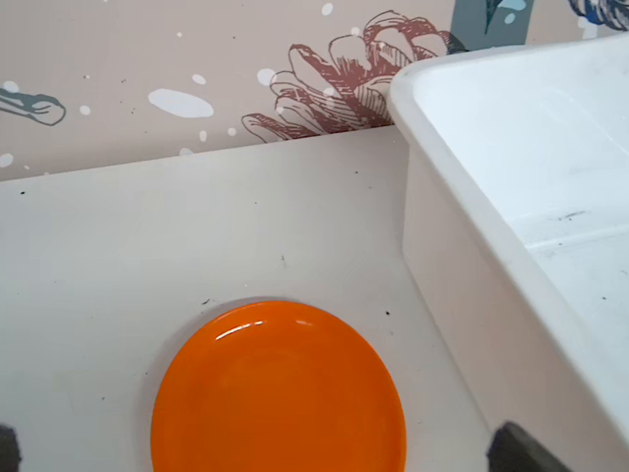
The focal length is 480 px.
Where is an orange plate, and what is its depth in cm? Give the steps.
Location: (279, 414)
Endpoints: (151, 442), (405, 442)
Size in pixels = 405 - 151 = 254 px
Actual size: about 14.9 cm
Depth = focal length * actual size / size in pixels = 480 * 14.9 / 254 = 28.2 cm
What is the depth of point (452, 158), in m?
0.250
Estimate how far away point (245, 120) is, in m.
0.505
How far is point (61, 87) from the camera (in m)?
0.456
